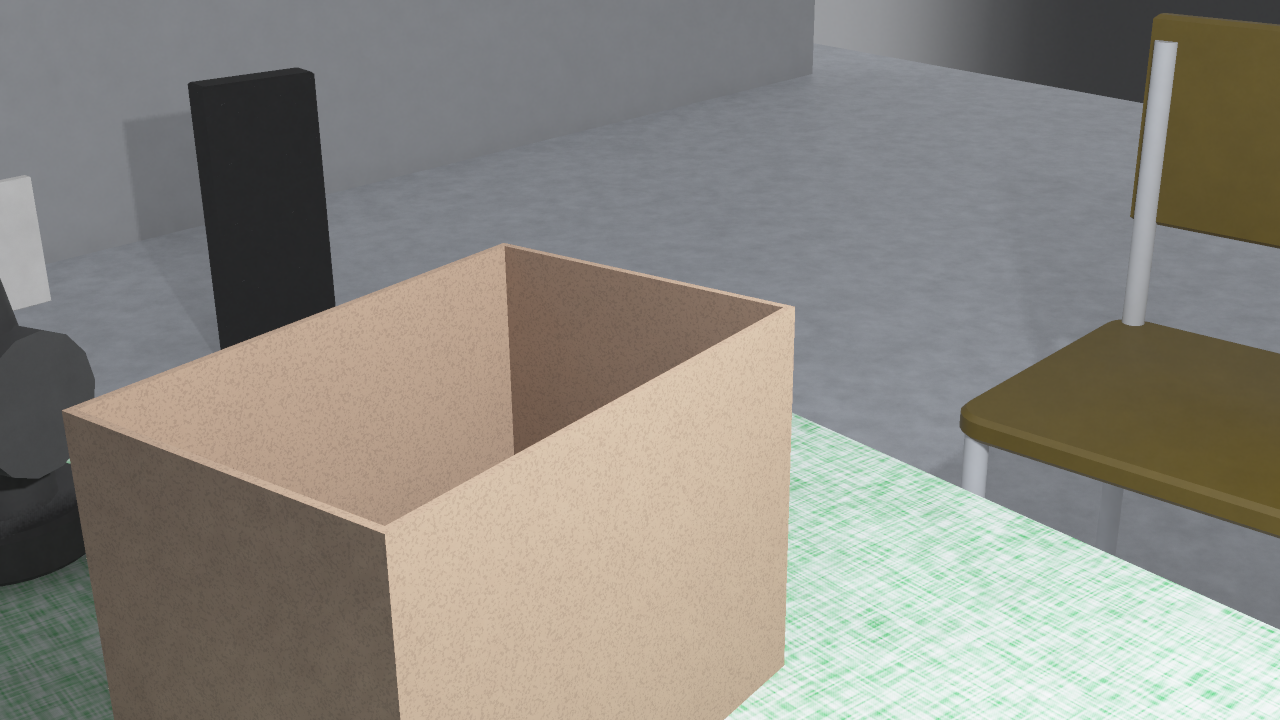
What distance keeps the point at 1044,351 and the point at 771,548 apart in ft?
7.820

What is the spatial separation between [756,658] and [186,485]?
34.7cm

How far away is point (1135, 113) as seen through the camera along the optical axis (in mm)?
5122

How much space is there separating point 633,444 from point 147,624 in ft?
0.770

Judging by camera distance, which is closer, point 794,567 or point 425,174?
point 794,567

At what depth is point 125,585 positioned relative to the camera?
2.203 feet

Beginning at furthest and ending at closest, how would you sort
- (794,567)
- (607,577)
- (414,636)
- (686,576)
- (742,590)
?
(794,567) > (742,590) > (686,576) > (607,577) > (414,636)

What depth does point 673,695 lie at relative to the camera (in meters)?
0.754

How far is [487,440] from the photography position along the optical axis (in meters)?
0.902

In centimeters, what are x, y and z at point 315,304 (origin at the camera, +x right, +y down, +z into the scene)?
(-66.6, -11.4, 304.0)

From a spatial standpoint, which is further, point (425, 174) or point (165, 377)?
point (425, 174)

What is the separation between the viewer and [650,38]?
200.66 inches

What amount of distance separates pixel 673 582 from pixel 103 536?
26.8 centimetres

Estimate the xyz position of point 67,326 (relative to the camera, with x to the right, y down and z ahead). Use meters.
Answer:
(-1.261, -0.074, 3.261)

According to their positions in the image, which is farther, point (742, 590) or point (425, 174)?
point (425, 174)

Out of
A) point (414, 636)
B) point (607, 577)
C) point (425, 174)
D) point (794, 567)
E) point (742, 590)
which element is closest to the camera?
point (414, 636)

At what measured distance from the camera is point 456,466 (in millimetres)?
883

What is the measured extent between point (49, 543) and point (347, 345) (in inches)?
12.00

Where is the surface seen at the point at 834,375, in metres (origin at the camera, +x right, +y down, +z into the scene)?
(0.388, 0.031, 2.955)

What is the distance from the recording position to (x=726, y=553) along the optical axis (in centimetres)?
76.9

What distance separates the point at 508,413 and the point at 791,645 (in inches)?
8.72

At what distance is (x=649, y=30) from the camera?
5.083 metres

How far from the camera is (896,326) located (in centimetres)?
320.9
